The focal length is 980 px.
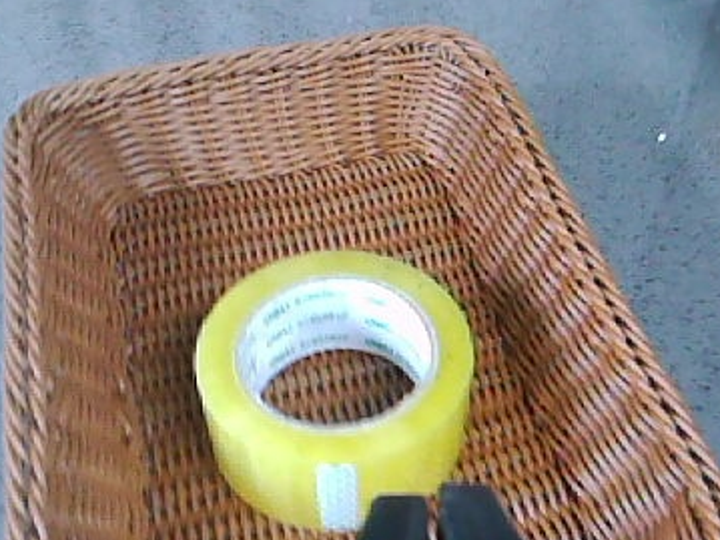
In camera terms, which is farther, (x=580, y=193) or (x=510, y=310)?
(x=580, y=193)

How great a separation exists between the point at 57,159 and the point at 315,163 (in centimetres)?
12.8

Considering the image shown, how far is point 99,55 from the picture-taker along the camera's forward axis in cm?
62.4

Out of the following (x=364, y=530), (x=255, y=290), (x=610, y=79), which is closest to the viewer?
(x=364, y=530)

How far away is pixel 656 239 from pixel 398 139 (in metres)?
0.148

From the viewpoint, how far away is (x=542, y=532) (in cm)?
38.2

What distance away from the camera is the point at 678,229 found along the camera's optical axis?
20.11 inches

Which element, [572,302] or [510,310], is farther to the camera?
[510,310]

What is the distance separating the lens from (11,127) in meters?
0.478

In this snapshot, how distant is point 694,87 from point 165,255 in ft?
1.080

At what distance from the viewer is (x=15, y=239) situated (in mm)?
424

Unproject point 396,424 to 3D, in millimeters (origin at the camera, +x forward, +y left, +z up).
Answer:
(362, -13, -57)

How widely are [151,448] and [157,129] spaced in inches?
6.69

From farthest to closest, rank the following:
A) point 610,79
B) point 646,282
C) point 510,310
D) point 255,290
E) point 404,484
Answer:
point 610,79 > point 646,282 > point 510,310 > point 255,290 > point 404,484

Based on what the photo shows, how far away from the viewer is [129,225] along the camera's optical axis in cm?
50.5

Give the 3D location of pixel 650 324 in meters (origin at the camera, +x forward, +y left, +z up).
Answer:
(0.468, -0.142, -0.026)

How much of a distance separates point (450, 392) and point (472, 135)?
0.567ft

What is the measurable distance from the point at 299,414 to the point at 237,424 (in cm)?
6.8

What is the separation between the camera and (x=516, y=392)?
432 millimetres

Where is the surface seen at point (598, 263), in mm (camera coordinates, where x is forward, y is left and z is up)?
(408, -100, 3)

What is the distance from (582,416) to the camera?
397 millimetres

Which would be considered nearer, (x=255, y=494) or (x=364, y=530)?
(x=364, y=530)

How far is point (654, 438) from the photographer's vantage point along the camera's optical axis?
0.361 metres
